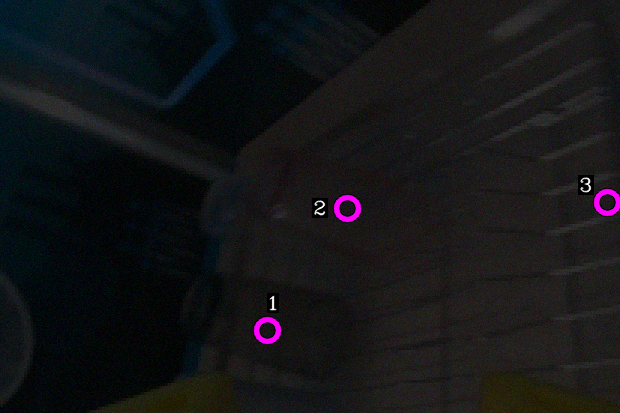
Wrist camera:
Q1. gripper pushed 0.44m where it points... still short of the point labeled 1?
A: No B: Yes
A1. A

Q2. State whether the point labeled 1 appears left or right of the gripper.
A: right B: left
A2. B

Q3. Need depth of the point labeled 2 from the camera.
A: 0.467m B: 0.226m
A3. A

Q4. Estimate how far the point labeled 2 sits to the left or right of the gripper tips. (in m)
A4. left: 0.004m

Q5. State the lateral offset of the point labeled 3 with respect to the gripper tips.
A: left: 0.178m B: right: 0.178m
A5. B

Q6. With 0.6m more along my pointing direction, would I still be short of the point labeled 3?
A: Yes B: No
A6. B

